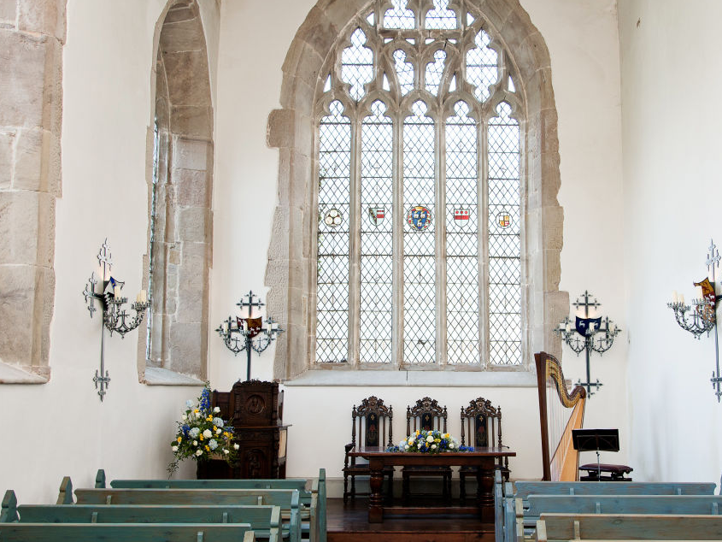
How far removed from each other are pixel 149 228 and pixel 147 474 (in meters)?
2.18

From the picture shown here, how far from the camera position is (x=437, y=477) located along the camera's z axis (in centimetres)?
950

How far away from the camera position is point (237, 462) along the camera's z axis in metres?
8.14

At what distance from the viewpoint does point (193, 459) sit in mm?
8835

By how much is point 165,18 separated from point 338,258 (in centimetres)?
322

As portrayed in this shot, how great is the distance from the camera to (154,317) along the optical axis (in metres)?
9.36

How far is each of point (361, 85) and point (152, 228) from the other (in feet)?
10.2

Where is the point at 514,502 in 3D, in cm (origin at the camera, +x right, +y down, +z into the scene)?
(85, 127, 470)

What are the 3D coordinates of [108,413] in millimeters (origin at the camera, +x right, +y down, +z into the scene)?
(-1890, 1072, 6646)

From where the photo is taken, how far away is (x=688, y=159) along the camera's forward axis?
7217mm

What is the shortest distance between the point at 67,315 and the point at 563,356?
556 centimetres

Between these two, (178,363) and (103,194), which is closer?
(103,194)

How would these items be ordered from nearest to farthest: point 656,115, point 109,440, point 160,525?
point 160,525 < point 109,440 < point 656,115

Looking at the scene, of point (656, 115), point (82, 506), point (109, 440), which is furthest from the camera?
point (656, 115)

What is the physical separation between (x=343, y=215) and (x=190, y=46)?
2530mm

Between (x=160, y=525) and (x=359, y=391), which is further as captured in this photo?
(x=359, y=391)

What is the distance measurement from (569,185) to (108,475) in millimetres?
5905

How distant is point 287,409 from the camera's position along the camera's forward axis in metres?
9.54

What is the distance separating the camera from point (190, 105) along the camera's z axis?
9647 mm

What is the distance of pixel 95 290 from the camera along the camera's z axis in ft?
21.2

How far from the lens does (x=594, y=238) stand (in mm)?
9699

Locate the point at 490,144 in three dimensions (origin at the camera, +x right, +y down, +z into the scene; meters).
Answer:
(1.58, -1.53, 10.49)

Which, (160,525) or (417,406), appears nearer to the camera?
(160,525)
